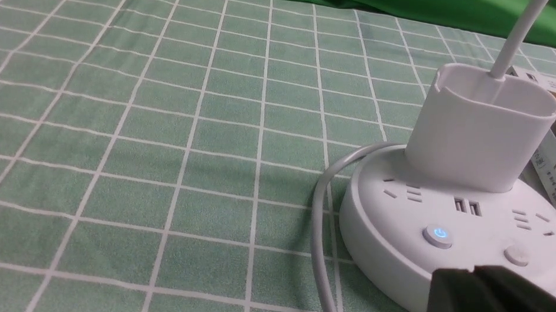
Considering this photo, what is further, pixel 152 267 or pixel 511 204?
pixel 511 204

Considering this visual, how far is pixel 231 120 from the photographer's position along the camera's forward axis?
0.407m

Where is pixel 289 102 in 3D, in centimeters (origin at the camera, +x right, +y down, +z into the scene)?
(1.0, -4.5, 44.7)

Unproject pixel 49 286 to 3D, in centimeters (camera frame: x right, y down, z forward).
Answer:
(-11.2, 6.4, 25.9)

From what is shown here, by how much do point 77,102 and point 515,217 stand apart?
1.002 feet

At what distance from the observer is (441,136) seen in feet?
1.054

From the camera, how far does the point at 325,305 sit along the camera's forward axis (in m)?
0.271

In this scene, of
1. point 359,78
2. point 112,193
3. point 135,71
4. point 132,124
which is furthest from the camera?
point 359,78

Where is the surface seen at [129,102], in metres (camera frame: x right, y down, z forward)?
(-0.112, -0.040, 0.403)

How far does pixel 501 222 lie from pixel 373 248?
0.081 m

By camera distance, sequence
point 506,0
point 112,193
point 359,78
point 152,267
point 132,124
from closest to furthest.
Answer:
point 152,267, point 112,193, point 132,124, point 359,78, point 506,0

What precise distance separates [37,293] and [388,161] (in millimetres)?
216

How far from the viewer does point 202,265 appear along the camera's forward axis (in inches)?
11.27

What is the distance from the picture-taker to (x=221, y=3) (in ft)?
1.939

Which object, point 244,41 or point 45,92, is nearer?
point 45,92

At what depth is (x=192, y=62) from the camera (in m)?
0.472

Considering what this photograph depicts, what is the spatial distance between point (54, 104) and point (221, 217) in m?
0.161

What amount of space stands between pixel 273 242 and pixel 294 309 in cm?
4.7

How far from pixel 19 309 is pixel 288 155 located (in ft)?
0.662

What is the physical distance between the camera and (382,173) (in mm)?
330

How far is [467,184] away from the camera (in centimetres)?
33.1

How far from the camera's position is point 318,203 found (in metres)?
0.327

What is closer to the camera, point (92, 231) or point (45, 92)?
point (92, 231)
